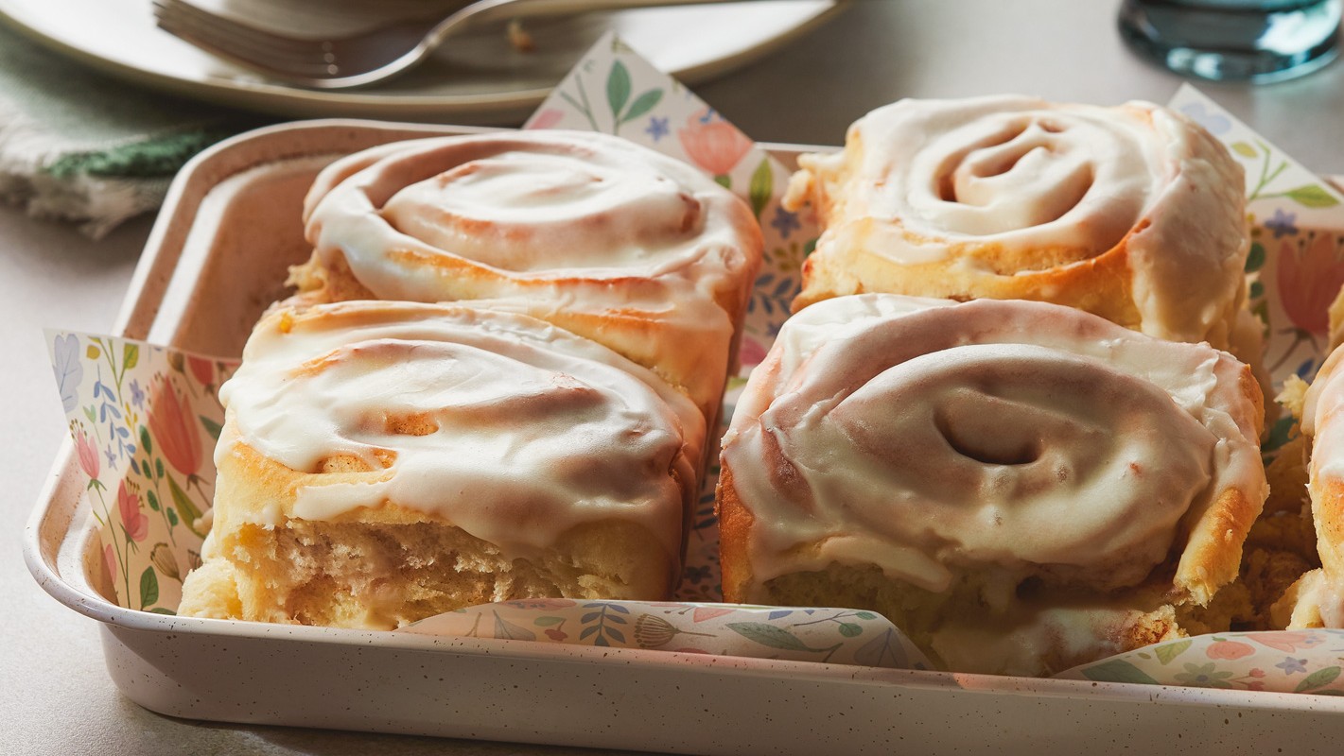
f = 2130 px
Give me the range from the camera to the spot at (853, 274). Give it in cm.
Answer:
about 41.4 centimeters
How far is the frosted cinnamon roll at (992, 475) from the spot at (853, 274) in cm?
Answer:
about 7.5 centimeters
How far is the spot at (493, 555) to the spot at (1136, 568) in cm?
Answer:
about 10.7 centimeters
